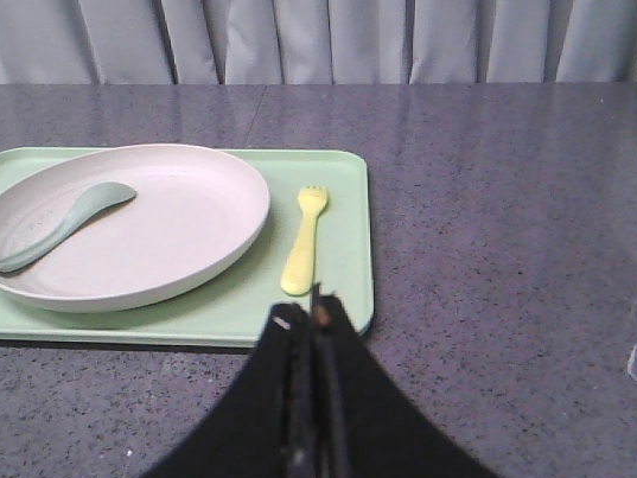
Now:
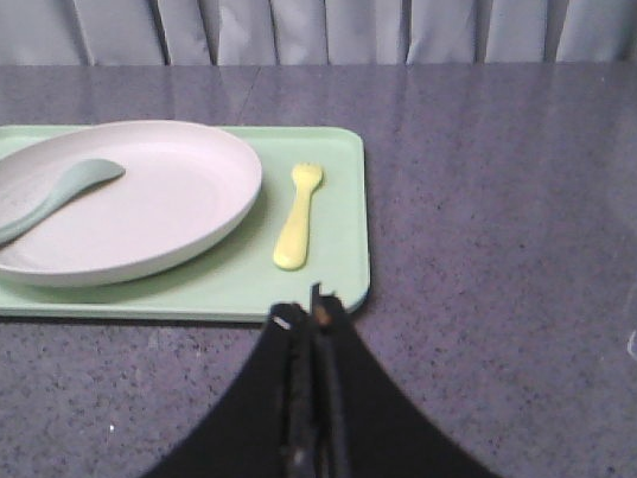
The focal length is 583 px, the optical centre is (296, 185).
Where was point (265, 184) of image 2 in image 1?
[272, 208]
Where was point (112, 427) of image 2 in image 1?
[129, 452]
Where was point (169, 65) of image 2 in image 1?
[177, 85]
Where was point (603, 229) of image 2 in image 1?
[599, 256]
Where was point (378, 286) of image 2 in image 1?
[382, 313]
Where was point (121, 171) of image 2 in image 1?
[133, 194]
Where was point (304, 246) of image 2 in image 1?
[310, 271]
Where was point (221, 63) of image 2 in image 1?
[228, 82]
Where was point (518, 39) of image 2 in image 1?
[519, 59]
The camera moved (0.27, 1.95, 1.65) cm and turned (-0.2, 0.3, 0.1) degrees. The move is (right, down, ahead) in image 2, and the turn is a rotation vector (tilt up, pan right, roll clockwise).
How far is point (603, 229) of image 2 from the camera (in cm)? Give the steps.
In image 1: (599, 256)
Lens distortion: small
Corrected for the turn = (599, 256) rotated by (0.2, -0.3, -0.1) degrees = (595, 253)
Shift in y = 253 - 229 = 24 px
Pixels from centre = 253 - 185 = 68 px
Depth = (focal length · move down - pixels from centre · move ahead) / shift = (583 · 1.95 - 68 · 1.65) / 24 = (1136.85 - 112.2) / 24 = 1024.65 / 24 = 42.7 cm
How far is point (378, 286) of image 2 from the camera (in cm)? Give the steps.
In image 1: (382, 313)
Lens distortion: small
Corrected for the turn = (382, 313) rotated by (0.2, -0.3, -0.1) degrees = (379, 311)
Shift in y = 311 - 286 = 25 px
Pixels from centre = 311 - 185 = 126 px
Depth = (focal length · move down - pixels from centre · move ahead) / shift = (583 · 1.95 - 126 · 1.65) / 25 = (1136.85 - 207.9) / 25 = 928.95 / 25 = 37.2 cm
